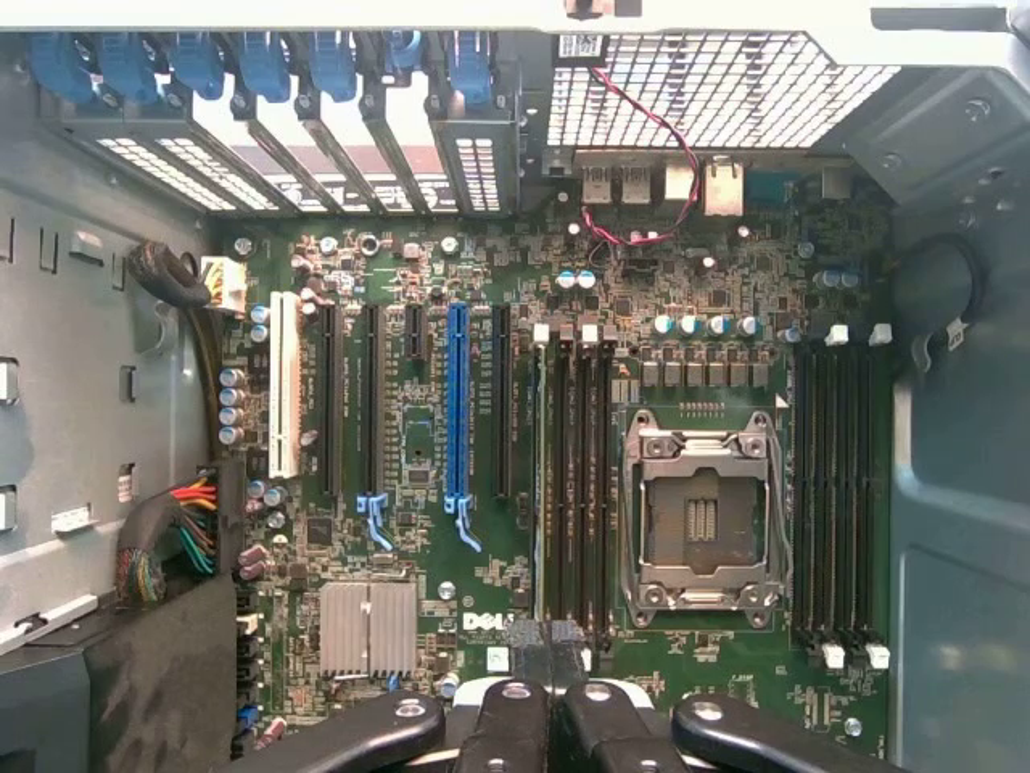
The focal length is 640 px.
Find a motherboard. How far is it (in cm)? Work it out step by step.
Location: (499, 425)
Edge pixels: (247, 460), (889, 467)
Apparent size = sqrt((889 - 247)^2 + (467 - 460)^2) = 642 px
True size: about 30.7 cm
Distance from the camera = focal length * true size / apparent size = 640 * 30.7 / 642 = 30.6 cm
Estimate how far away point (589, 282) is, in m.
0.296
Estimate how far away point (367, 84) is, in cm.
19.5
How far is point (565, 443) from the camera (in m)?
0.302
